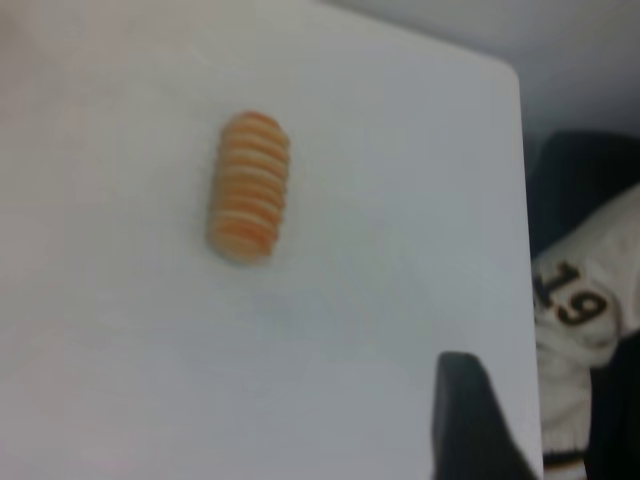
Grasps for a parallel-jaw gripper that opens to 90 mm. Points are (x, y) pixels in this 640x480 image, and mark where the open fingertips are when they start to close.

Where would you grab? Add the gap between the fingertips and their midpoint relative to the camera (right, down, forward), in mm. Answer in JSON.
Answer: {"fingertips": [[201, 182], [295, 199]], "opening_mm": 83, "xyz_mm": [-57, -47, 531]}

